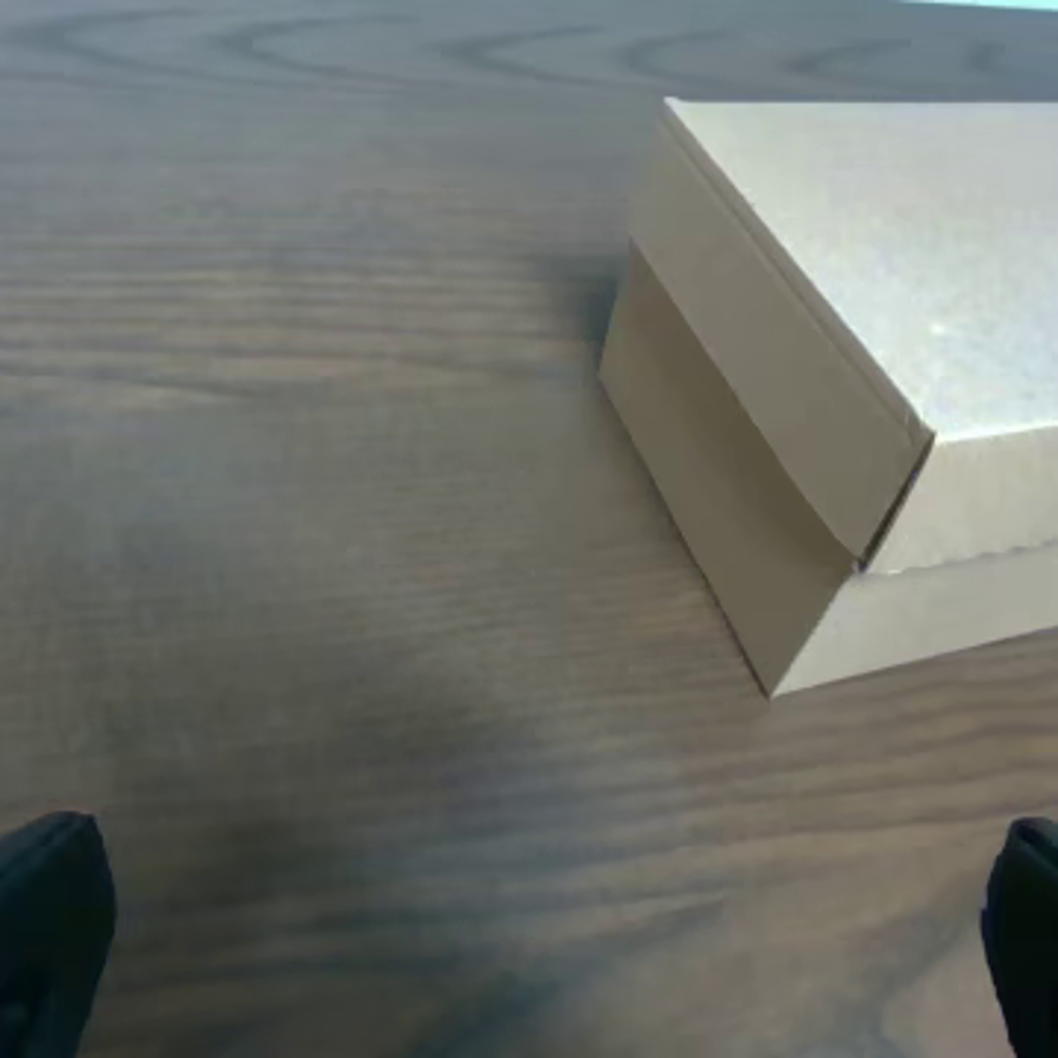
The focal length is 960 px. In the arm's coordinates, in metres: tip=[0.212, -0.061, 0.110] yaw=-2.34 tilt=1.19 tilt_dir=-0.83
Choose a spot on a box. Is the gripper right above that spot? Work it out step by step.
Box: at (1021, 362)
Where the gripper would land: below the picture
Gap right in the picture ≈ 0.105 m
Gap up in the picture ≈ 0.123 m
Picture right, in the arm's axes = (cos(yaw), sin(yaw)) = (cos(-2.34), sin(-2.34)) = (-0.696, -0.718)
Picture up, in the arm's axes = (-sin(yaw), cos(yaw)) = (0.718, -0.696)
Move = gap right * picture right + gap up * picture up = 0.105 * (-0.696, -0.718) + 0.123 * (0.718, -0.696) = (0.015, -0.161) m
New position = tip + move = (0.212, -0.061) + (0.015, -0.161) = (0.227, -0.222) m
Distance to move = sqrt(0.015^2 + (-0.161)^2) = 0.162 m
Lined up (within 0.02 m)? 0.162 >= 0.02, so no
